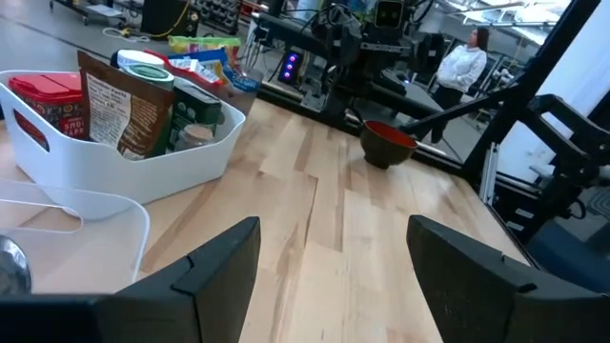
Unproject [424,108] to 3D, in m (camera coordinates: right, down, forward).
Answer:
(0.441, -0.251, 1.160)

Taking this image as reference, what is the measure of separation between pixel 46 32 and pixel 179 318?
352.0cm

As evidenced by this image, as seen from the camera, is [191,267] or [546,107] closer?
[191,267]

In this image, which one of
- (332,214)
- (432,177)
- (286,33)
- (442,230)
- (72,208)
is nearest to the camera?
(442,230)

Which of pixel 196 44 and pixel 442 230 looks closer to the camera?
pixel 442 230

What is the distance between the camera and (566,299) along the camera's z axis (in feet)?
0.162

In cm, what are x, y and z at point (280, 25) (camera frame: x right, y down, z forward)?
(-9.9, -55.0, 113.1)

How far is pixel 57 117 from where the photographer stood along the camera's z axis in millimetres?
261

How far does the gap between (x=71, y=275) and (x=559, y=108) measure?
0.923 metres

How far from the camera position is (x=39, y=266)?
21.6 cm

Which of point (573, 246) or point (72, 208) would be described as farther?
point (573, 246)

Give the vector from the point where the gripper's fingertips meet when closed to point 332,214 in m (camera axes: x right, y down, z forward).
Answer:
(0.022, 0.034, 0.298)

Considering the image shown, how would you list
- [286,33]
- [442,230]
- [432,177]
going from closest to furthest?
[442,230] → [432,177] → [286,33]

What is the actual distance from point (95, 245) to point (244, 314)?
219mm

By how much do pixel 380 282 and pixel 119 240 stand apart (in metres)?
0.253

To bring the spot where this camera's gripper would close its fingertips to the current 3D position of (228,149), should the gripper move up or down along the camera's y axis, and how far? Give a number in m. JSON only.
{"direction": "up", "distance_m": 0.049}

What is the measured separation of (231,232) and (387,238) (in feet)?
1.136

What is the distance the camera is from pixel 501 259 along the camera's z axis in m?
0.072

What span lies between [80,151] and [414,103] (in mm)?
1120

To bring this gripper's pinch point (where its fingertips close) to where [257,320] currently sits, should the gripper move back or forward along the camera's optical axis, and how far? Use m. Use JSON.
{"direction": "forward", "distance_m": 0.130}

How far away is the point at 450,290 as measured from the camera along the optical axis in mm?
81

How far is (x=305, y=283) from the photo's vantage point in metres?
0.289

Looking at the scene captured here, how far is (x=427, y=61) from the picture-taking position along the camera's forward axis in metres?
0.501

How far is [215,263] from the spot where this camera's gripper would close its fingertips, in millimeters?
50

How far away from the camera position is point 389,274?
342mm

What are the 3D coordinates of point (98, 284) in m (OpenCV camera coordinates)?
(-0.150, 0.079, 0.219)

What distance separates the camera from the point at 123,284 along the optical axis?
0.741ft
